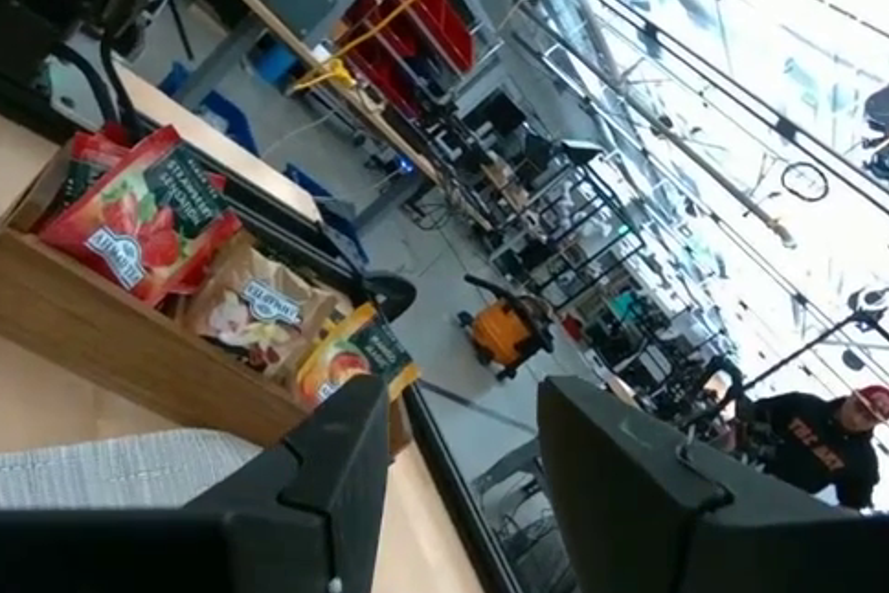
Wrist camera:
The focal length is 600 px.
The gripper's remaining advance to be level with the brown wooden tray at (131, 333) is 0.155 metres.
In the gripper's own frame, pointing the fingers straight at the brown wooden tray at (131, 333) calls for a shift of 0.140 metres left and 0.062 metres down.
